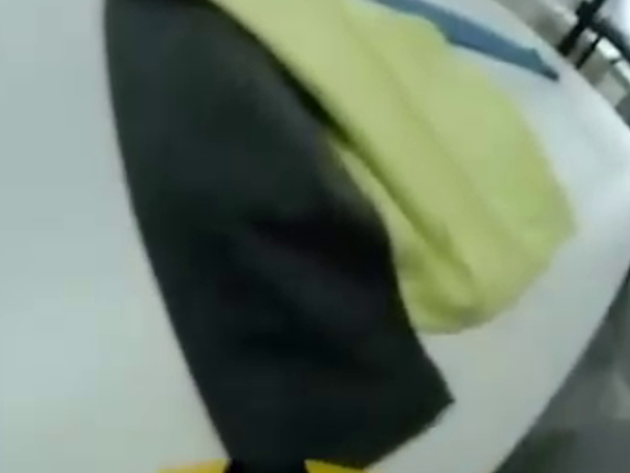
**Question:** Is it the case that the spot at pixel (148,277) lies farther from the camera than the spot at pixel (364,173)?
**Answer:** no

